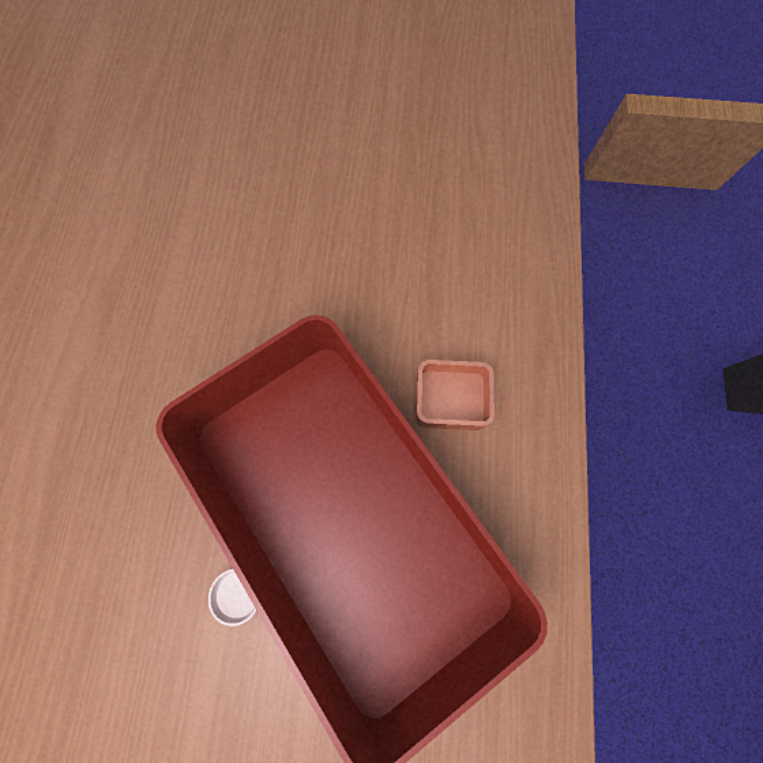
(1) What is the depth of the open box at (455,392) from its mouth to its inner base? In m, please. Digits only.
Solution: 0.029
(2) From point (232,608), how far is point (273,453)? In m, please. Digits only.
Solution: 0.160
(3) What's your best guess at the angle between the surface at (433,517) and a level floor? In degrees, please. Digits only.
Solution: 0
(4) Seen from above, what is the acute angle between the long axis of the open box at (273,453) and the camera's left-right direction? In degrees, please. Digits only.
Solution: 55
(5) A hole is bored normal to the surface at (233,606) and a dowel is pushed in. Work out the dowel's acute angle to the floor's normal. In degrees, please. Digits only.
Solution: 0
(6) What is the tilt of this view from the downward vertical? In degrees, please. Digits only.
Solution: 15
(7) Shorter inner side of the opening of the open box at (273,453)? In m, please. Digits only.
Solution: 0.186
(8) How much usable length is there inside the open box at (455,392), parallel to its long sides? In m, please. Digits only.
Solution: 0.073
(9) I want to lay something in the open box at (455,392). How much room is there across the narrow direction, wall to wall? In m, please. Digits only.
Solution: 0.061
